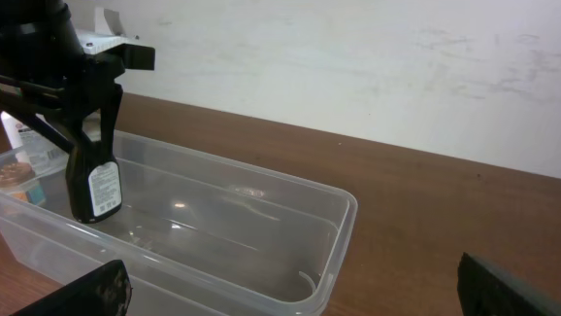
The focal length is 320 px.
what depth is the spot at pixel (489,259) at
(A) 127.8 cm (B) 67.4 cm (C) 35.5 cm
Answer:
(C) 35.5 cm
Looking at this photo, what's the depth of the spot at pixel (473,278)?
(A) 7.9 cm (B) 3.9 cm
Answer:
(A) 7.9 cm
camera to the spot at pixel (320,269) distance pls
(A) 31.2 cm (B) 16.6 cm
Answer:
(A) 31.2 cm
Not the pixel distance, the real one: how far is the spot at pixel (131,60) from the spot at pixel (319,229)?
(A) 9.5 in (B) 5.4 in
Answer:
(A) 9.5 in
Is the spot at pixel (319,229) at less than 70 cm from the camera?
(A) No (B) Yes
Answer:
(B) Yes
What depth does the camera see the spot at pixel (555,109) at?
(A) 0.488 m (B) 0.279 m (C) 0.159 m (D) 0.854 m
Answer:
(A) 0.488 m
